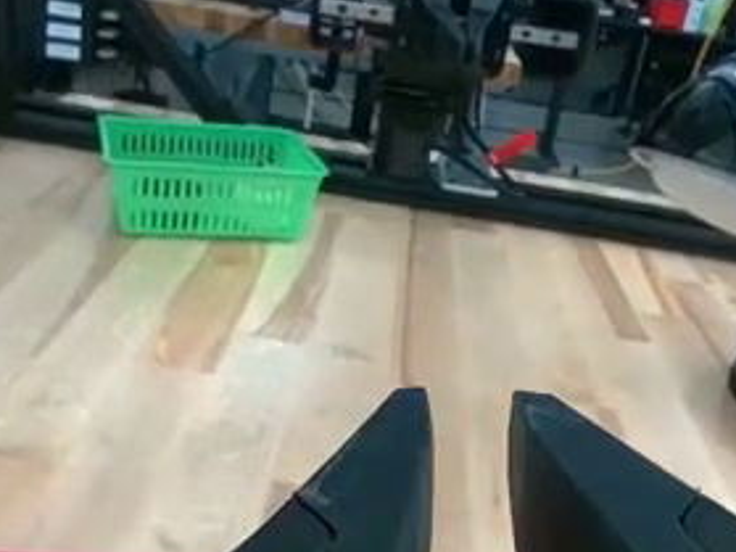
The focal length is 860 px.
1. Which sits closer to the camera, point (499, 413) or point (365, 532), in this frame?
point (365, 532)
2. What distance separates point (700, 262) from the camera?
28.6 inches
3. Let me know the depth of point (473, 548).
13.9 inches
